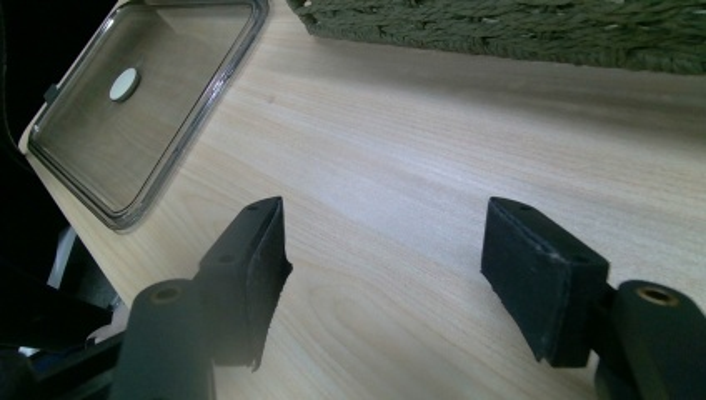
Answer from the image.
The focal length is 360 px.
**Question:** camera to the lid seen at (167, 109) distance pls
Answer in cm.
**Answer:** 28.2 cm

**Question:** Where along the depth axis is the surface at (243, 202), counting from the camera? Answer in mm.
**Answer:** 199 mm

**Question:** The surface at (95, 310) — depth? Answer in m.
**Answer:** 0.472 m

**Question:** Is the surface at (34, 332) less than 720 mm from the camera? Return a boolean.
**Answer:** true

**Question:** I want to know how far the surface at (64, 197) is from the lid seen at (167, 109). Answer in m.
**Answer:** 0.129 m

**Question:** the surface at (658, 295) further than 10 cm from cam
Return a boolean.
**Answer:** false

